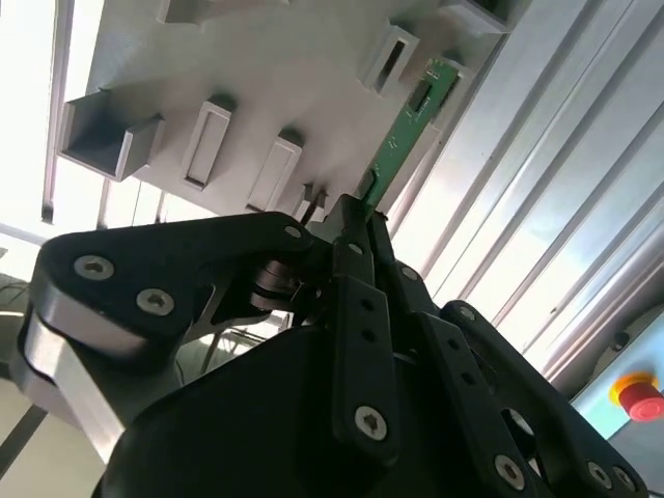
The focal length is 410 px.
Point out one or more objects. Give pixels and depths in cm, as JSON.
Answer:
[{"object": "red stop button", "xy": [638, 394], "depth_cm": 30.4}]

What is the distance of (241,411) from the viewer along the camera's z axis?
6.6 centimetres

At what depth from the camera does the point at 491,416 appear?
0.256 ft

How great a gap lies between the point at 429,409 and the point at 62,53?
11.31 inches

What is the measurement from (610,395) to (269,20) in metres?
0.368

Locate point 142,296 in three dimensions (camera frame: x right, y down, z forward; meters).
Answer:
(-0.034, 0.009, 0.074)

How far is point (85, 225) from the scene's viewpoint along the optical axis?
305mm

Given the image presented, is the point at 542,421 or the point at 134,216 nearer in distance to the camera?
the point at 542,421

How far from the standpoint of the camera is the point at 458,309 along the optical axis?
0.122 m

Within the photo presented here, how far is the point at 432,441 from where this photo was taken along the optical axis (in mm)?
75

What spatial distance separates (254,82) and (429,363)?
0.209m

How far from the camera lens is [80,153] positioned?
0.774ft

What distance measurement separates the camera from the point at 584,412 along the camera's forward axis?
0.335 meters

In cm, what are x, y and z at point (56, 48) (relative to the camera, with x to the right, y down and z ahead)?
(-16.5, -11.9, 24.5)

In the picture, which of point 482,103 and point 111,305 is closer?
point 111,305

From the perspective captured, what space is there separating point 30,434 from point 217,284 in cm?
163.5

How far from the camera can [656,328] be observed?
0.976ft

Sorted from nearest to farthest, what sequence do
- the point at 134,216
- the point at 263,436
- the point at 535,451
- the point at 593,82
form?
the point at 263,436, the point at 535,451, the point at 593,82, the point at 134,216
